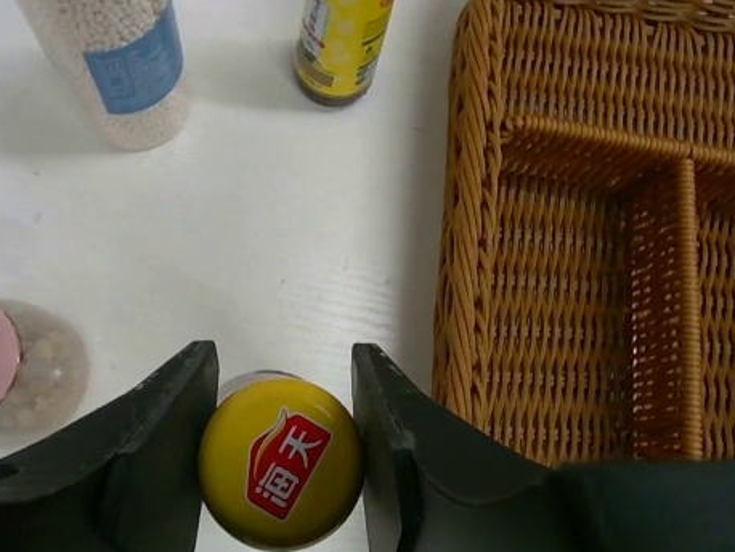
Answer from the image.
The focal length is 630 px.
Operator: The surface at 82,511 to the surface at 308,501, how far?
Robot: approx 57 millimetres
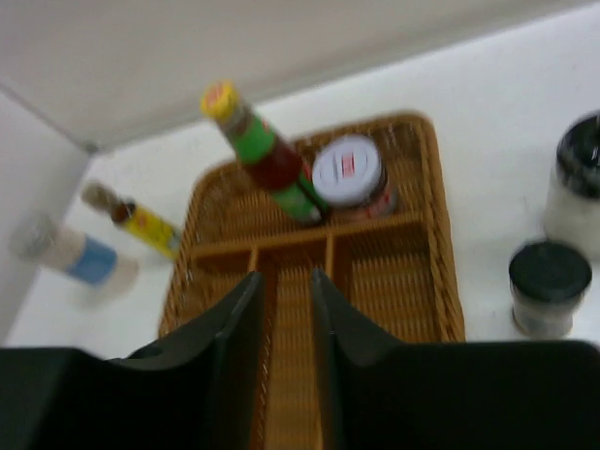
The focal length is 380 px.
Operator: The surface at 180,274 to the surface at 582,169, how far?
Robot: approx 370 millimetres
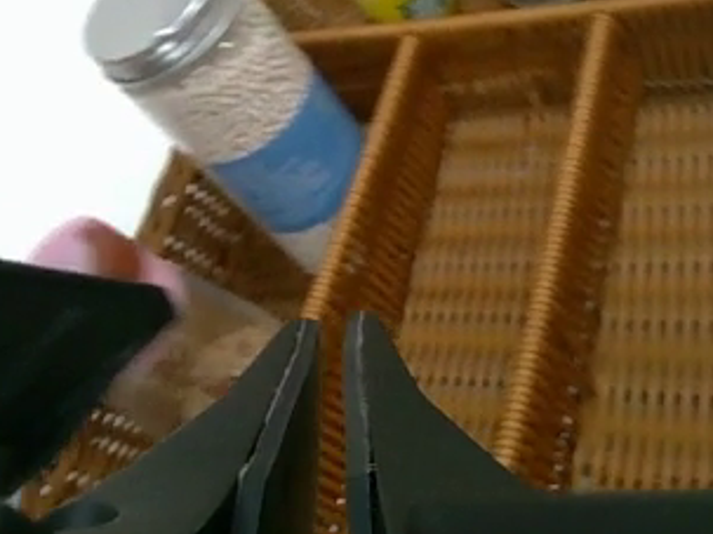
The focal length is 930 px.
Operator: The surface at 3,304 to the surface at 88,109, how far?
Robot: approx 373 millimetres
